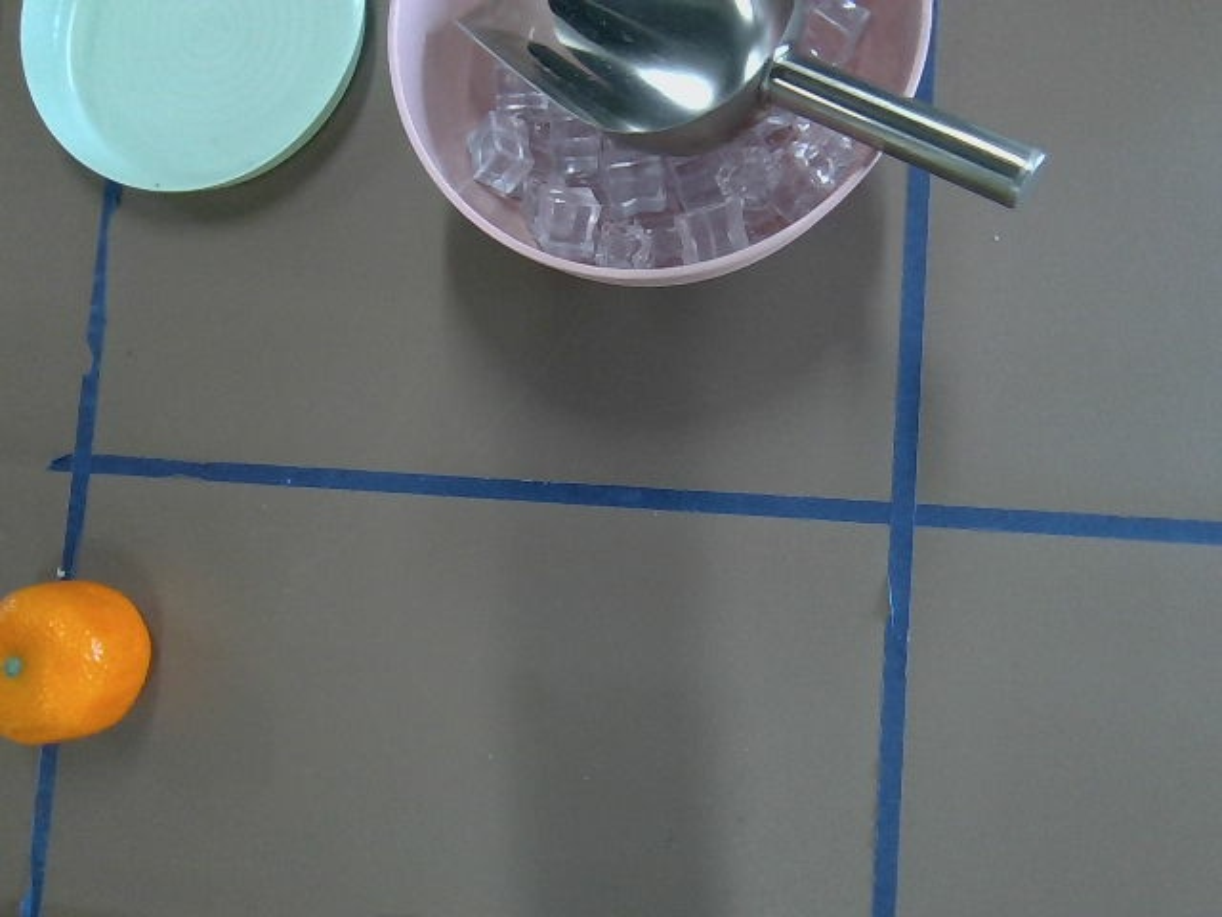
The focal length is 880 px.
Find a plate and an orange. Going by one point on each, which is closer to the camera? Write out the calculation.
Plate: pixel (167, 94), depth ≈ 45.2 cm
Orange: pixel (73, 639), depth ≈ 38.9 cm
Depths: 38.9 < 45.2
Closer: orange
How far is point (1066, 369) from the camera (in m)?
0.38
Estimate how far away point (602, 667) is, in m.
0.40
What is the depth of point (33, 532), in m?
0.45
